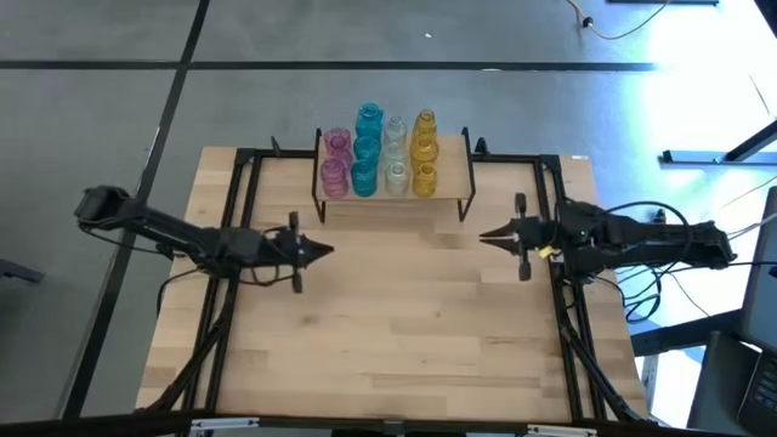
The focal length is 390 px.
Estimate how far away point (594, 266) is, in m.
0.889
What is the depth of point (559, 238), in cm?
76.8
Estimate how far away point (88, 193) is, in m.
0.769
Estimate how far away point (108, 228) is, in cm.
77.3
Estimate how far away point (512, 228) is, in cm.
79.5
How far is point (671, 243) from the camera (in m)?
0.756
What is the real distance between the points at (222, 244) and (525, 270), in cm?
63.1
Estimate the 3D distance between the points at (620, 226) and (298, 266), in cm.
66.8
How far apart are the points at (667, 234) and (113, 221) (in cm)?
108.0
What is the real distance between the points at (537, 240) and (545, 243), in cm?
1.7
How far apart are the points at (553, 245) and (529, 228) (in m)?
0.082
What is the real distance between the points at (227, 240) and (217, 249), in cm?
7.8
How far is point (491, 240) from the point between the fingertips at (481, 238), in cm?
2.4
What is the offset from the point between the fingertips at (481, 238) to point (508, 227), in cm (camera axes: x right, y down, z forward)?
4.9, -2.4, -2.9
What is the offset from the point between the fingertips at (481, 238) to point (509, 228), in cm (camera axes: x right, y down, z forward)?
5.0, -2.2, -3.2
